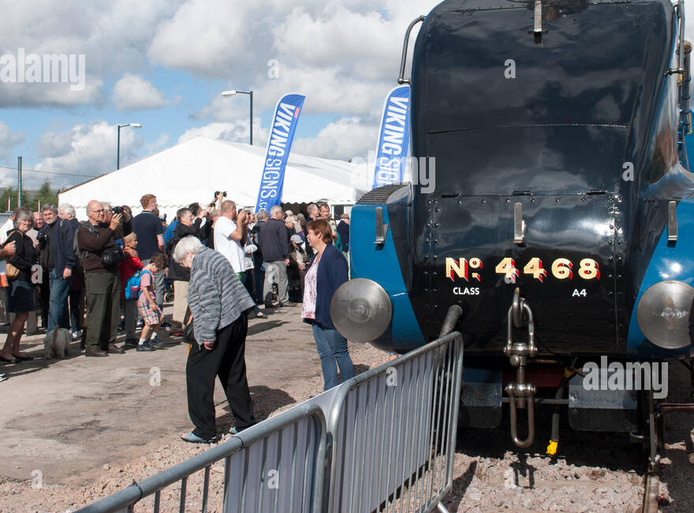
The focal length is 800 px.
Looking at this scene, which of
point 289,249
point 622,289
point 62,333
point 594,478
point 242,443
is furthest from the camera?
point 289,249

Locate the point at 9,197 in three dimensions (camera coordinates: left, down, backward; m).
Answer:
(29.87, -5.26, -72.82)

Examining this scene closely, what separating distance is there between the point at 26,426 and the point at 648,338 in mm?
5362

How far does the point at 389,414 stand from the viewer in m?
4.20

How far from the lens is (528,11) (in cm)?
558

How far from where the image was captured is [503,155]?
5055 mm

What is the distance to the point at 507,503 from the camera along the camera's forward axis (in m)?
5.18

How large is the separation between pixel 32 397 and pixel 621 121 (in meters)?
6.37

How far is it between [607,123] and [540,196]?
0.67 m

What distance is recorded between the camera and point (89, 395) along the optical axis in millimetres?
8504

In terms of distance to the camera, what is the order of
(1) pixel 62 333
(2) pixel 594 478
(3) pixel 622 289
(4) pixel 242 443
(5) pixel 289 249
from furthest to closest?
(5) pixel 289 249 > (1) pixel 62 333 > (2) pixel 594 478 > (3) pixel 622 289 > (4) pixel 242 443

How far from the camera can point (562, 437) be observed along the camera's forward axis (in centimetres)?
659

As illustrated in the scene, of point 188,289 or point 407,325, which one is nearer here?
point 407,325

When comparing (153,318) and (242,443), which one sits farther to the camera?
(153,318)

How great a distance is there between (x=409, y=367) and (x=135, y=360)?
6931 mm

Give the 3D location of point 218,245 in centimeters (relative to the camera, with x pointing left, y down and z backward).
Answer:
(191, -18, -1219)

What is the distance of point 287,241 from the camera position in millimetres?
15554

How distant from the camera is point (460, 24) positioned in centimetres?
569

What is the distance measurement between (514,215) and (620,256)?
661mm

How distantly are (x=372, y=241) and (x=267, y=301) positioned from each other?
10.7 m

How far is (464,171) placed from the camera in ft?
16.8

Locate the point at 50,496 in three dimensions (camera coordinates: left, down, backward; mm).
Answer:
(1959, 1583, -5548)
